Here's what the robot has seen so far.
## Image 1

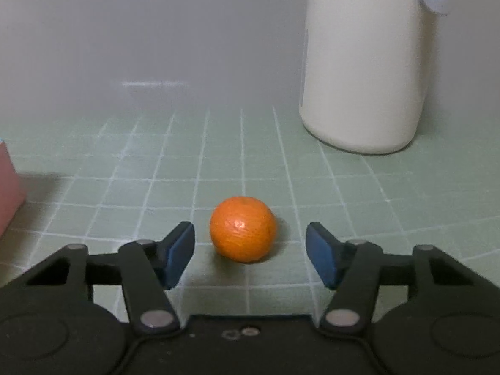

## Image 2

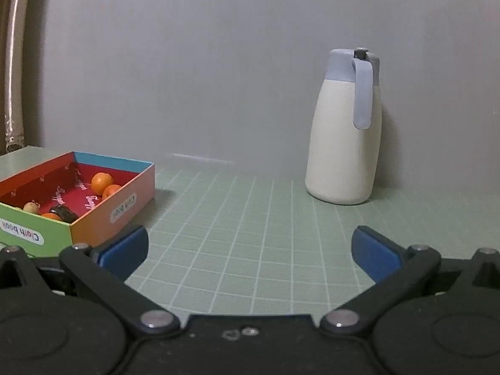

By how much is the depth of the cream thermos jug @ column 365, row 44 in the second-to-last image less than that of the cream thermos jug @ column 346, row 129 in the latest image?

26 cm.

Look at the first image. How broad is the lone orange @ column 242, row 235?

Roughly 4 cm.

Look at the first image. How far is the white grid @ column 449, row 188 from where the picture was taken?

Roughly 23 cm.

